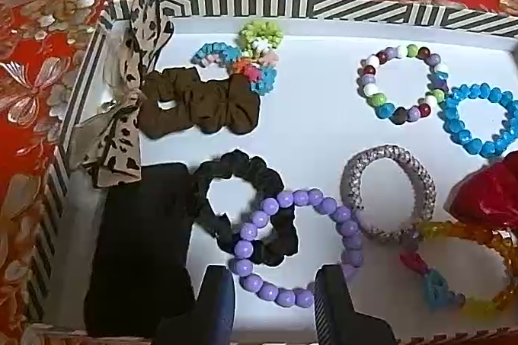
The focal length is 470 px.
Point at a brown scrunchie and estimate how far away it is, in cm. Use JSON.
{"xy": [209, 107], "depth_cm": 28.3}
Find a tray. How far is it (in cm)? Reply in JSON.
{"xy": [315, 120], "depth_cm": 29.8}
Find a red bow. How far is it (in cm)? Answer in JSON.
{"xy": [502, 196], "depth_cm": 25.7}
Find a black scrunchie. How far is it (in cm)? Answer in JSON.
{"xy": [231, 165], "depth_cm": 26.5}
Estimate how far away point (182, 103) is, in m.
0.284
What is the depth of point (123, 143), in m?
0.245
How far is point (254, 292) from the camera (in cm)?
23.5
